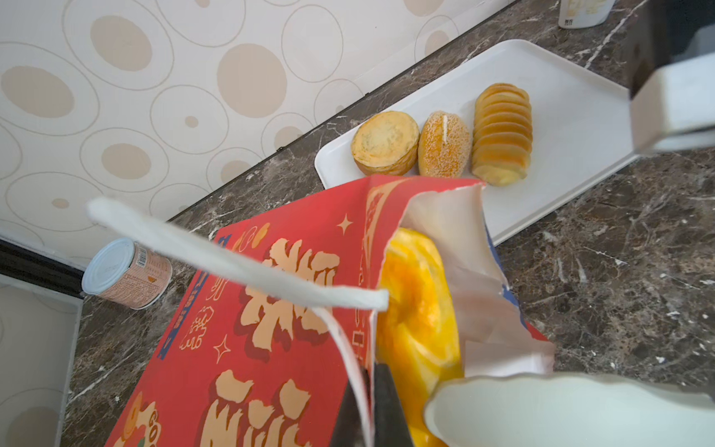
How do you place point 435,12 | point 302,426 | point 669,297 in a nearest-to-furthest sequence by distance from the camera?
point 302,426
point 669,297
point 435,12

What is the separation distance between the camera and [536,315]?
0.253 metres

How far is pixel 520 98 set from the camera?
0.340 metres

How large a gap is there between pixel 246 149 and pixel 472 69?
1.334 feet

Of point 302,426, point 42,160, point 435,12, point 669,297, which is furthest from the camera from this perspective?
point 435,12

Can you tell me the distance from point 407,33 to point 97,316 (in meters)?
0.660

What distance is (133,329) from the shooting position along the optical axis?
0.396 metres

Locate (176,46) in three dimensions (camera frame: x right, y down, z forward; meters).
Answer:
(-0.243, -0.223, 0.386)

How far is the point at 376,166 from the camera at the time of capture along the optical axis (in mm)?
343

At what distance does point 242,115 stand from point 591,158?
1.634 feet

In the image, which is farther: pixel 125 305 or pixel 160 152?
pixel 160 152

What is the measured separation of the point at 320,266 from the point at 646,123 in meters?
0.141

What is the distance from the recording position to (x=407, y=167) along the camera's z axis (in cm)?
35.0

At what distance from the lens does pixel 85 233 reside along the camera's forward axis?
48.5 cm

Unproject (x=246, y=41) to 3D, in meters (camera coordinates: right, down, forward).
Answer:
(-0.162, -0.249, 0.414)

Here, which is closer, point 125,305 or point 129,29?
point 129,29

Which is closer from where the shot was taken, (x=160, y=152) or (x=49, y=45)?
(x=49, y=45)

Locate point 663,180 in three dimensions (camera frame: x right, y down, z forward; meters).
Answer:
(0.317, -0.042, 0.276)

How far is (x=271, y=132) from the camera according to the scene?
512mm

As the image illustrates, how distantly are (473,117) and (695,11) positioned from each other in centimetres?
33.1

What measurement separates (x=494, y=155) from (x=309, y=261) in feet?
0.840

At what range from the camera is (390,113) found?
0.377 metres

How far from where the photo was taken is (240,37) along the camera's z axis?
40.9 cm
